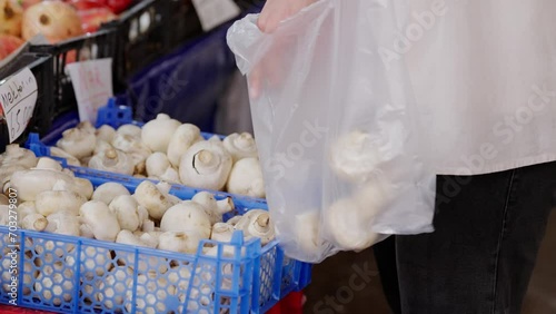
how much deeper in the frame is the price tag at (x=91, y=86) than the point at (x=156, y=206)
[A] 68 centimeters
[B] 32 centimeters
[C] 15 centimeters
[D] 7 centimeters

[B] 32 centimeters

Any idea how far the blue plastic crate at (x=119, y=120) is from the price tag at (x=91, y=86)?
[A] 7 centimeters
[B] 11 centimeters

[A] 7 centimeters

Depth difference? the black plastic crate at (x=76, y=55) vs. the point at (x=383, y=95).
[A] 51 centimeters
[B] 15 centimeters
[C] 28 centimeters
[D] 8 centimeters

[A] 51 centimeters

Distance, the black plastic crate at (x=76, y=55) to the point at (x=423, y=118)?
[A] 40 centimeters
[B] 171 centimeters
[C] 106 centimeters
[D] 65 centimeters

[D] 65 centimeters

